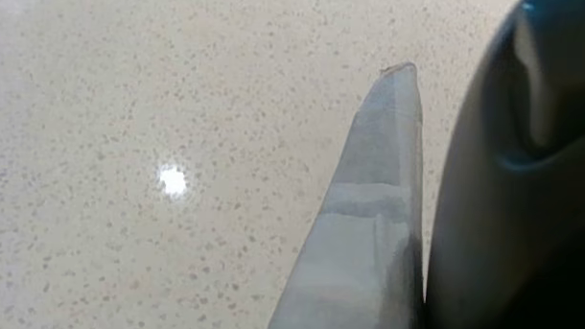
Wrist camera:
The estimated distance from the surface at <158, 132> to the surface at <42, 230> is 8 cm.
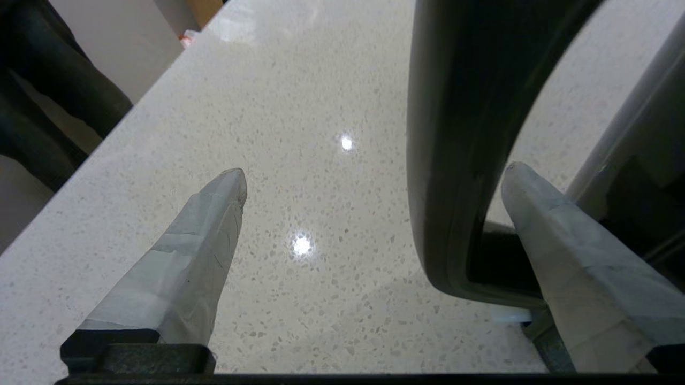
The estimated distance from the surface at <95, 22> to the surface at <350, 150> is 132 cm.
